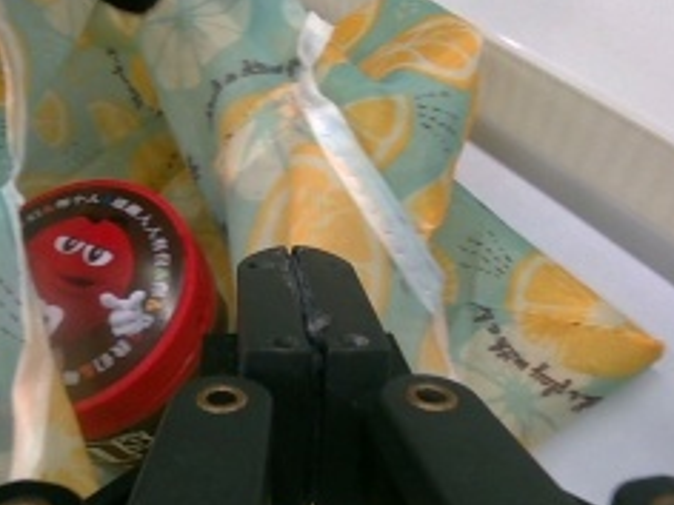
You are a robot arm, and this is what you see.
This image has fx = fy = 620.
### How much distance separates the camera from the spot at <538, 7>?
Around 0.272 m

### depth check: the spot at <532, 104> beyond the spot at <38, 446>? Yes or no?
Yes

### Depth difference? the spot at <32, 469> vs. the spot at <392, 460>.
Around 0.025 m

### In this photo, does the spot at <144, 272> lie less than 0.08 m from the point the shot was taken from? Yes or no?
No

